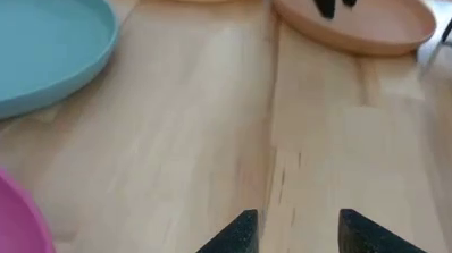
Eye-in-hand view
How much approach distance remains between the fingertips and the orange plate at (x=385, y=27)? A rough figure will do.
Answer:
That'd be 0.33 m.
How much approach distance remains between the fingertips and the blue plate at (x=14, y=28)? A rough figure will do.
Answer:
That'd be 0.20 m.
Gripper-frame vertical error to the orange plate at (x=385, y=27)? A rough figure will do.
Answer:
The gripper should go 0.05 m up.
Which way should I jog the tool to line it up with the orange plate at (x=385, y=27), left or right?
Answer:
I'm going with right.
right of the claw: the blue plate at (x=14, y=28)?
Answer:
no
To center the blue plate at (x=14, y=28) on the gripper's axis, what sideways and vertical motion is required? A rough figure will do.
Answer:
Go 0.20 m left and 0.05 m up.
